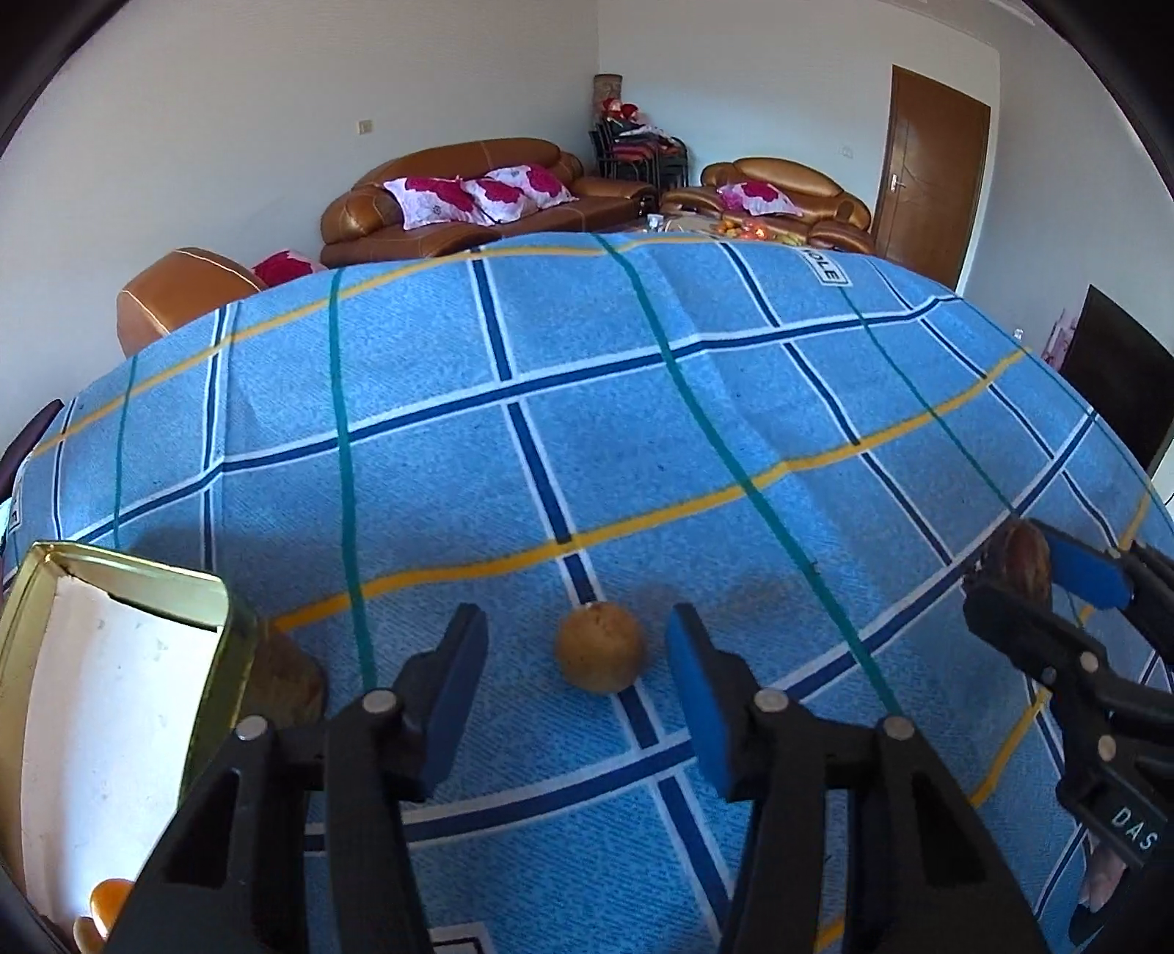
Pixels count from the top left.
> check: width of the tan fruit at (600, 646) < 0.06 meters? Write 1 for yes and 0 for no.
1
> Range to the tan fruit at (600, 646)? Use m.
0.116 meters.
